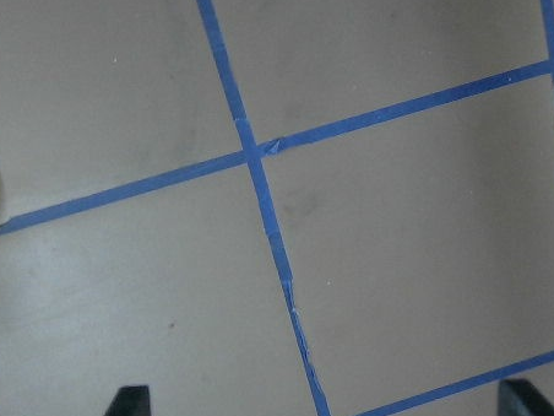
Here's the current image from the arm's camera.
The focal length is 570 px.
<question>Estimate depth: the spot at (329, 389).
a. 79 centimeters
b. 133 centimeters
c. 47 centimeters
d. 225 centimeters</question>
<answer>c.</answer>
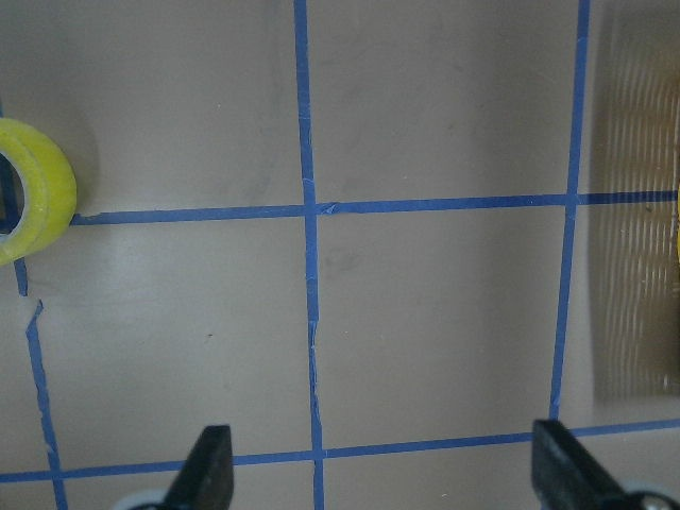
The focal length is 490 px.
<question>Estimate depth: the spot at (204, 255).
a. 81 centimeters
b. 154 centimeters
c. 43 centimeters</question>
<answer>c.</answer>
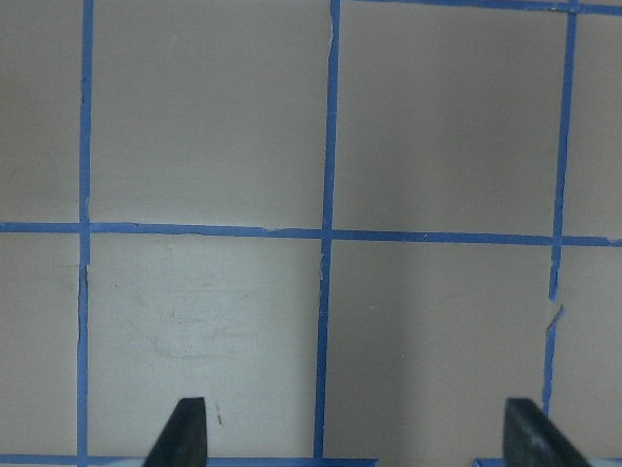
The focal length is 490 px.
<question>Estimate depth: the spot at (426, 88).
a. 11 centimeters
b. 24 centimeters
c. 50 centimeters</question>
<answer>c.</answer>
